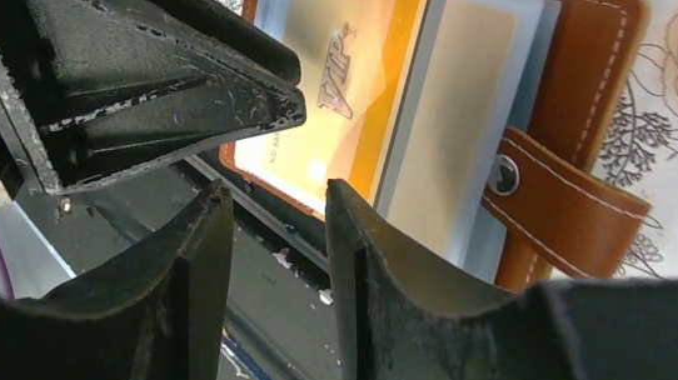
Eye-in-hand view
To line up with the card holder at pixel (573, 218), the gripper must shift right.
